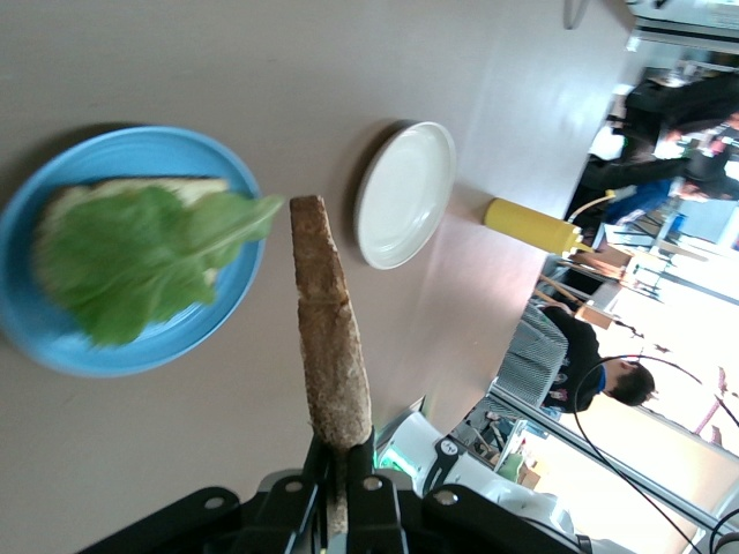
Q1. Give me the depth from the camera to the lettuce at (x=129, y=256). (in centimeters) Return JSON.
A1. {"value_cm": 31.1}

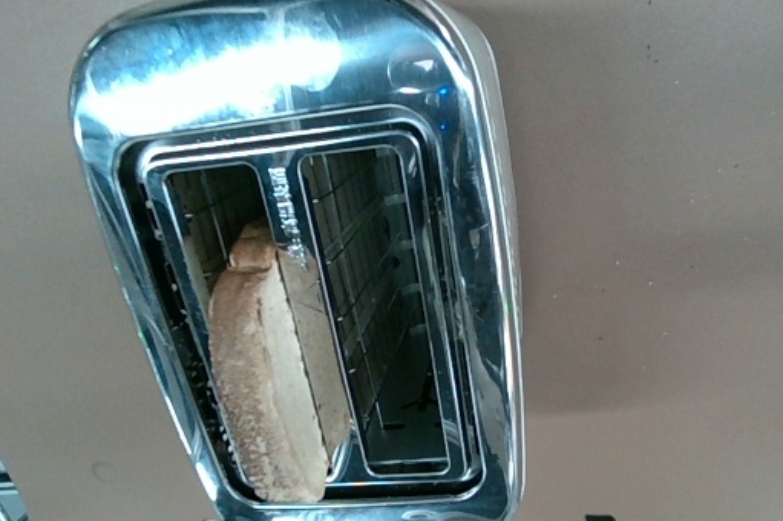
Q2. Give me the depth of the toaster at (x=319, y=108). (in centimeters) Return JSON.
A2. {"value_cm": 19.6}

